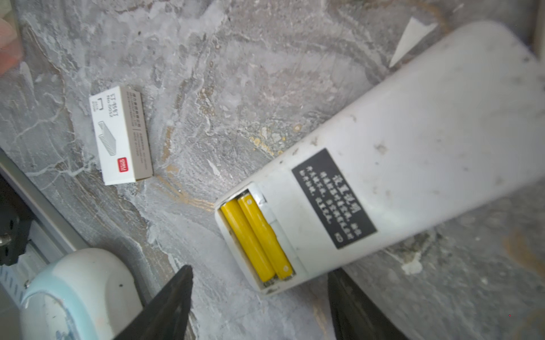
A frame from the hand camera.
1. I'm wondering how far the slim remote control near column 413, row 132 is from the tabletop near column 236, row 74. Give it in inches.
3.5
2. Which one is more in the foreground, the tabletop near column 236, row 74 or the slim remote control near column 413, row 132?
slim remote control
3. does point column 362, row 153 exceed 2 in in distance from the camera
Yes.
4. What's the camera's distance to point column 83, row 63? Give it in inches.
5.9
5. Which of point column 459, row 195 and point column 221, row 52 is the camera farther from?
point column 221, row 52
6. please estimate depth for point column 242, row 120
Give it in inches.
4.3
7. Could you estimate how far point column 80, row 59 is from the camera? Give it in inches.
5.9
